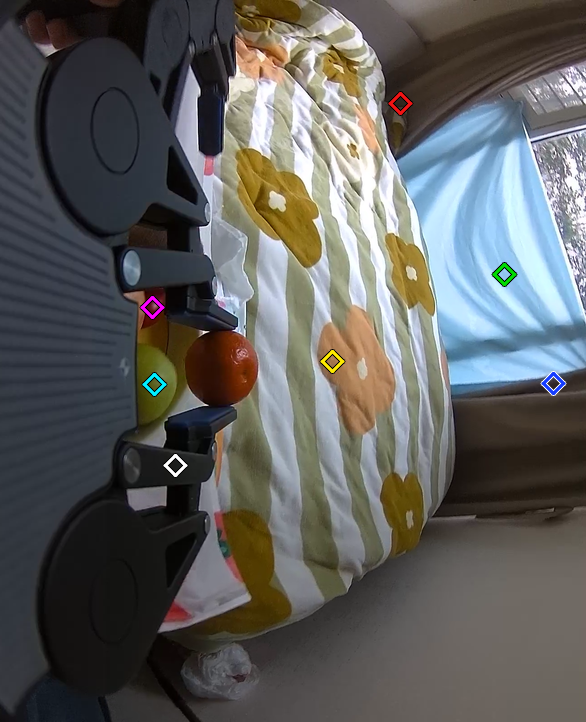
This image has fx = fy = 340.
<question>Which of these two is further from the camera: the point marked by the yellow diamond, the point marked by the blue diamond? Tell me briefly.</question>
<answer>It would be the point marked by the blue diamond.</answer>
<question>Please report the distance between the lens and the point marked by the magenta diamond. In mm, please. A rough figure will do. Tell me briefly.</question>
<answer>It's roughly 223 millimeters from the lens.</answer>
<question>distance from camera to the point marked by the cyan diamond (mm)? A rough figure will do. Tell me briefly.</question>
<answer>193 millimeters.</answer>
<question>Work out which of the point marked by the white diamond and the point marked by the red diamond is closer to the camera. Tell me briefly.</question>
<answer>It looks like the point marked by the white diamond is nearer.</answer>
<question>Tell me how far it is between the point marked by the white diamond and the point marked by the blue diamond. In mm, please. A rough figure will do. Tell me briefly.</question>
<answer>1339 millimeters or so.</answer>
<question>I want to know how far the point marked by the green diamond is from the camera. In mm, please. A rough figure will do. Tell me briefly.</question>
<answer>The camera is 1210 millimeters from the point marked by the green diamond.</answer>
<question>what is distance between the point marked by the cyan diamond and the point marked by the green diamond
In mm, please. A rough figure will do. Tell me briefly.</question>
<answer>Roughly 1430 millimeters in a straight line.</answer>
